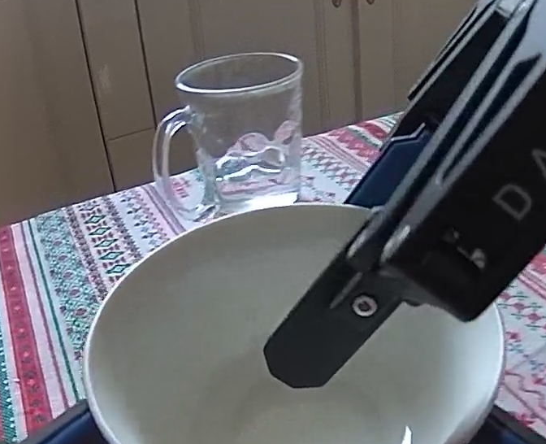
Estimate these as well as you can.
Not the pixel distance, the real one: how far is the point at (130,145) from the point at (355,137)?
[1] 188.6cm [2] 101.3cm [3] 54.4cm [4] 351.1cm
3
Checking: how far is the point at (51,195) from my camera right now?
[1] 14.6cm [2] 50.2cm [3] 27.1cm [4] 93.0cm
4
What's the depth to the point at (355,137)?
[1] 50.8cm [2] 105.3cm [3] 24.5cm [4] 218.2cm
1
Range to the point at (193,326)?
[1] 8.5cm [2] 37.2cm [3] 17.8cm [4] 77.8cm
3
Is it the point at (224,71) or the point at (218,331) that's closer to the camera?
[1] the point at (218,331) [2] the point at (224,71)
1
